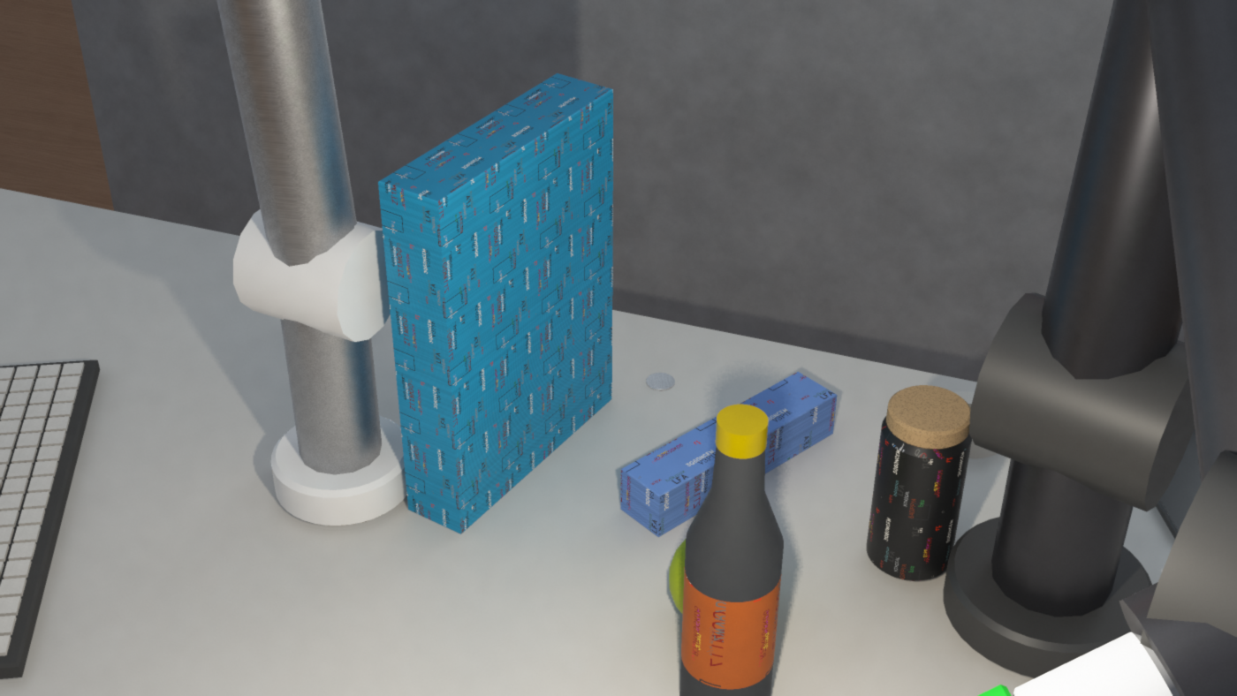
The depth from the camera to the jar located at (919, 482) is 1.1 metres.
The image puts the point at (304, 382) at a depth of 1.1 metres.
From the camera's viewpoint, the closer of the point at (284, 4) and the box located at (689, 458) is the point at (284, 4).
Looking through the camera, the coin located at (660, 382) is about 1.3 metres away.
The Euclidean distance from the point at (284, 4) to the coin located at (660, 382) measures 0.5 metres.
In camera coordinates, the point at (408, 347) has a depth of 1.1 metres.
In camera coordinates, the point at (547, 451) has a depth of 1.2 metres.
